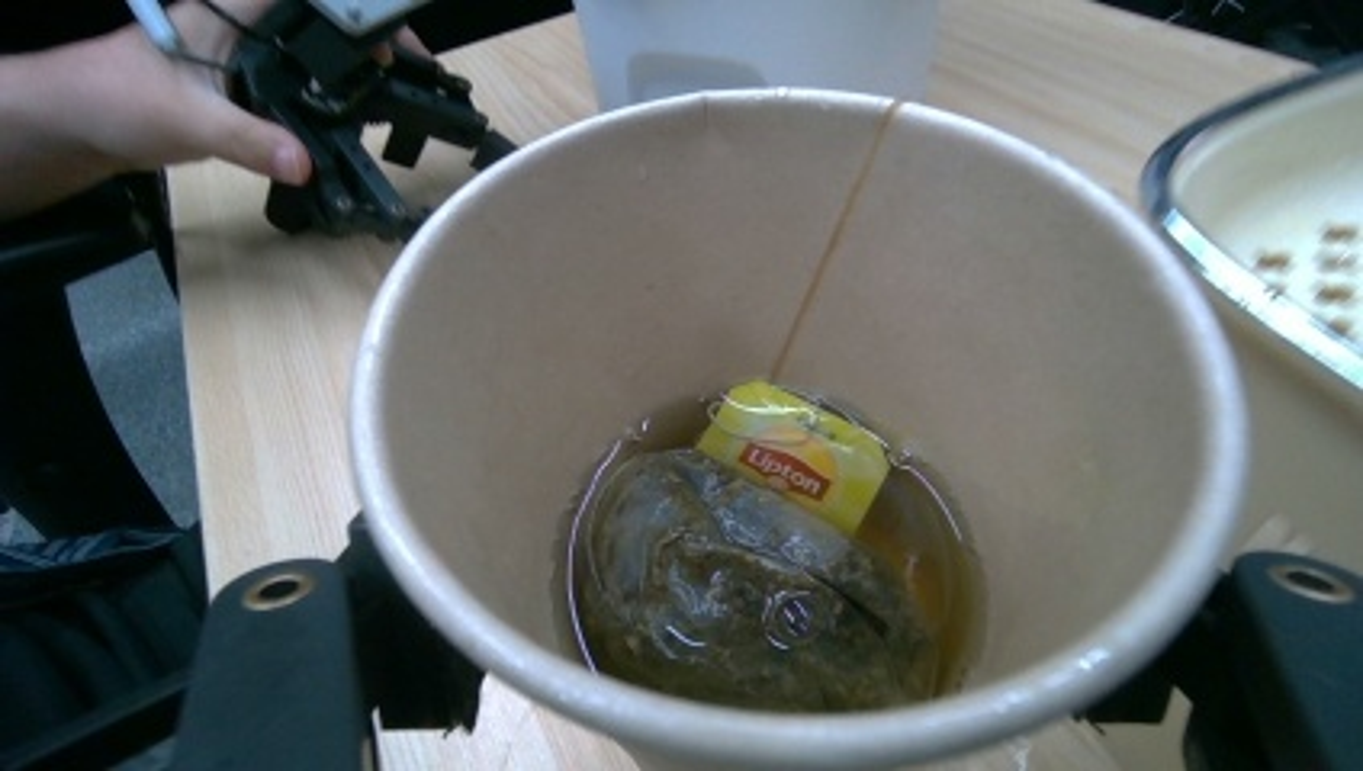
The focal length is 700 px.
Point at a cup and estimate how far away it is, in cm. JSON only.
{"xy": [670, 46], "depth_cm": 31.2}
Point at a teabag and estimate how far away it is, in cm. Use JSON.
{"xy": [740, 611], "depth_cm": 10.0}
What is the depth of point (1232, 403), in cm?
6.4
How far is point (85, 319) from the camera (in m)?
1.489
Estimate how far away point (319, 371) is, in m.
0.303
